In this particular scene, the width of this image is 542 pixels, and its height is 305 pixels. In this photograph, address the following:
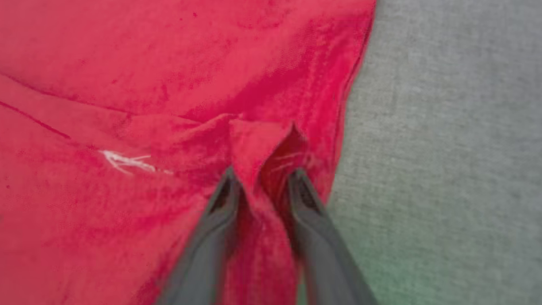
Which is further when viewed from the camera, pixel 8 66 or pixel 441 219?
pixel 8 66

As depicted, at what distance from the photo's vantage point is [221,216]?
75 millimetres

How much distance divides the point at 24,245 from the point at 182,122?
2.82 inches

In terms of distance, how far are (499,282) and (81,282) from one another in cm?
13.7

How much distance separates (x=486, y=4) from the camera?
4.98 inches

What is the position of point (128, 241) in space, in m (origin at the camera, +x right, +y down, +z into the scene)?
(-0.048, 0.030, 0.092)

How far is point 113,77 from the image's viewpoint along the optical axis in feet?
0.373

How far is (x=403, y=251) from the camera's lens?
0.092 m

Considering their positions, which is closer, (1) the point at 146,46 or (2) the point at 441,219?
(2) the point at 441,219

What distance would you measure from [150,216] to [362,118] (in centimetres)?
8.5

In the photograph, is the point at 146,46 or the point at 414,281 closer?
the point at 414,281

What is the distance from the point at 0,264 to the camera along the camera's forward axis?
3.62 inches

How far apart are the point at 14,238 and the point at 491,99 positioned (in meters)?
0.187

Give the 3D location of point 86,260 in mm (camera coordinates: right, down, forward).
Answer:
(-63, 37, 91)

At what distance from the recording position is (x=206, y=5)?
0.125m

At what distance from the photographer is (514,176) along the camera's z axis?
10.0 centimetres

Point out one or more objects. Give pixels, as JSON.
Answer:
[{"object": "hem tuck", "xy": [261, 143]}]

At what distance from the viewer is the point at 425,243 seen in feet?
0.304
